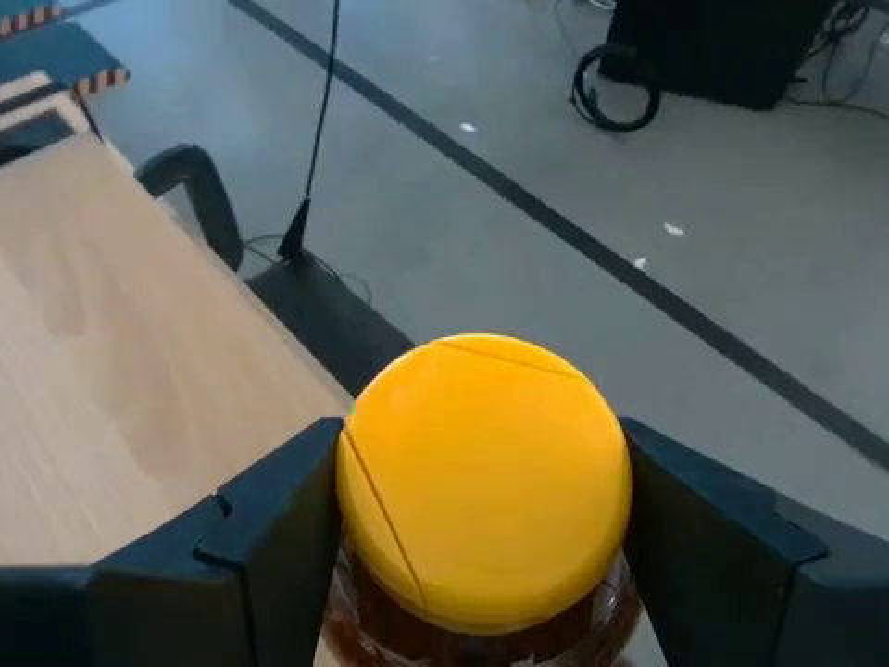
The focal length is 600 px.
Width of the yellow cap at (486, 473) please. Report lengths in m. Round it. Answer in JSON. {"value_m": 0.04}
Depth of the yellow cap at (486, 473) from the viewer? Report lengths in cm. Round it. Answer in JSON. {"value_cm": 9}
